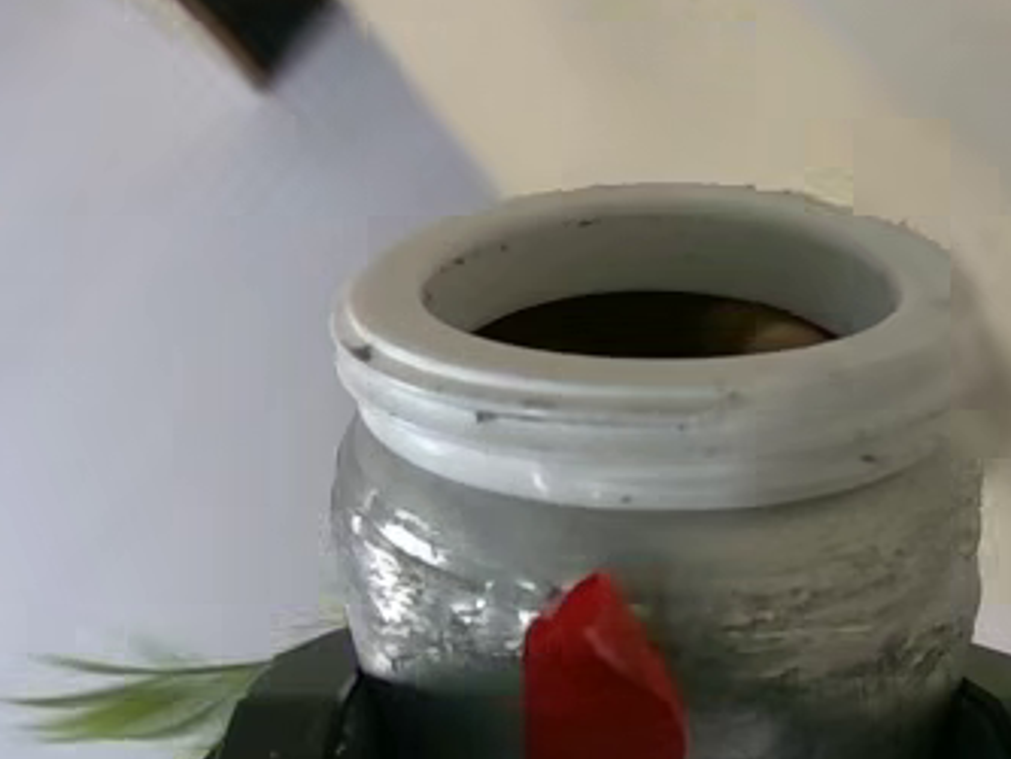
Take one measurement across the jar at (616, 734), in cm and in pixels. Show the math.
Physical size ≈ 3.6 cm
Opposite edges: (381, 734), (927, 734)
Size in the image = 927 − 381 = 546 px
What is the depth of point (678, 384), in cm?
6.5
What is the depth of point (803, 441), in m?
0.066
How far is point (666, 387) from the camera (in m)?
0.065
